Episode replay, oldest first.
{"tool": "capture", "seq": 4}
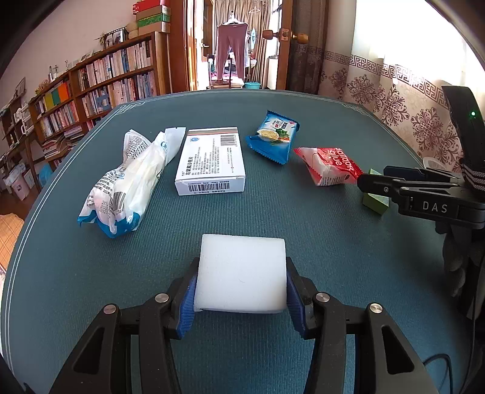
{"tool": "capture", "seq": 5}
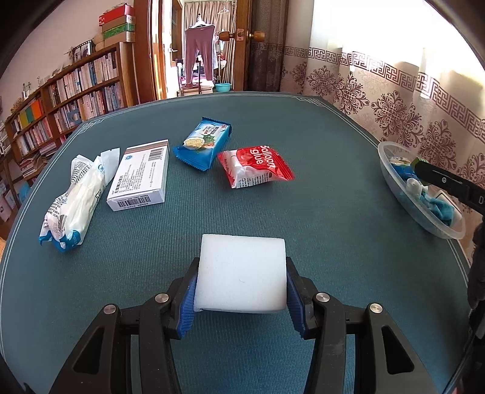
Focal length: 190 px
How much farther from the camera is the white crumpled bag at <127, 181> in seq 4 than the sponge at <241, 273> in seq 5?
25 mm.
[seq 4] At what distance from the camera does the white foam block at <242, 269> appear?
99 mm.
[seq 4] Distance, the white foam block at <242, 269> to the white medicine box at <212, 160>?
114 mm.
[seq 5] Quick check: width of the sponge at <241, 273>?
49 mm.
